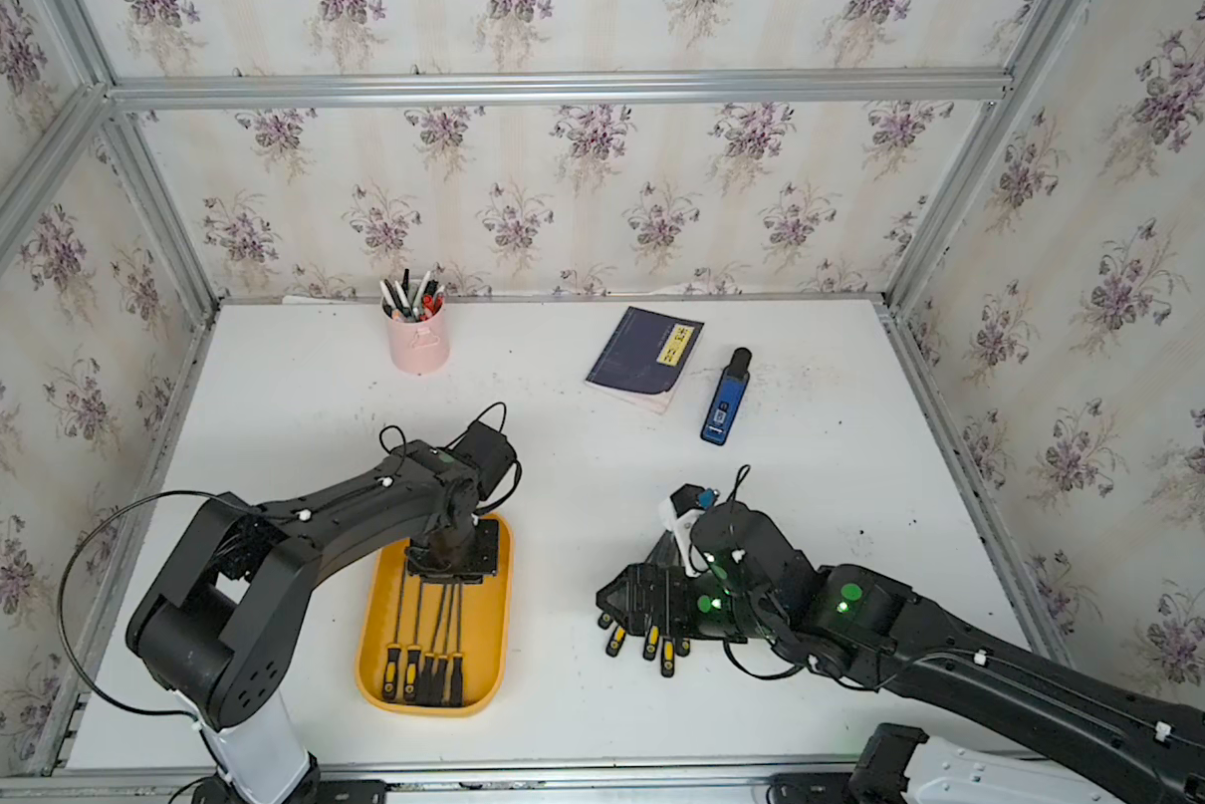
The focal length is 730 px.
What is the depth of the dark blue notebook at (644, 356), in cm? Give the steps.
Edge pixels: (608, 339), (681, 372)
Real size ≈ 12.8 cm
Size in pixels = √((681 − 608)² + (372 − 339)²) = 80 px
Distance from the camera = focal length × real size ÷ size in pixels = 730 × 12.8 ÷ 80 = 116.8 cm
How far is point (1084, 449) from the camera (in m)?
0.890
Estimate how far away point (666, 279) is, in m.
1.250
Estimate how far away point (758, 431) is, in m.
1.071
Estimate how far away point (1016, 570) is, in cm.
98.2
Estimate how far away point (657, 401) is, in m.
1.079
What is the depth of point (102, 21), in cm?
90.2
